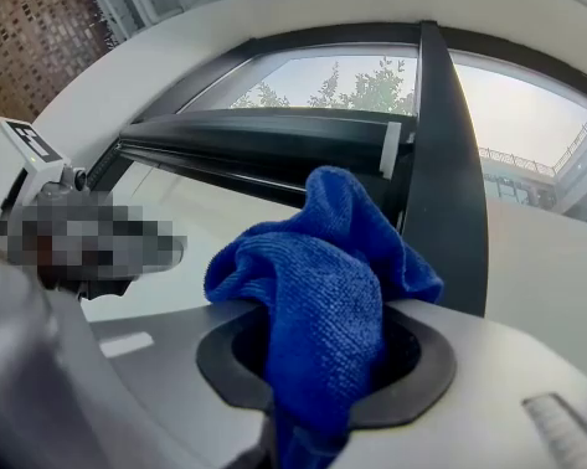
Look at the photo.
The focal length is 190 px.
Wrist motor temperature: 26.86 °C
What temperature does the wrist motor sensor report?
The wrist motor sensor reports 26.86 °C.
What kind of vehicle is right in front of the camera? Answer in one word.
Car
the depth at the cloth at pixel x=317, y=295 (inches)?
2.9 in
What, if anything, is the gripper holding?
A blue cloth
How far is point x=336, y=34 from me, looking through this camera (inches)?
20.9 in
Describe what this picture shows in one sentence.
A gripper holds a bunched-up blue cloth in front of the side windows of a white car, with a blurred-out patch on the left.
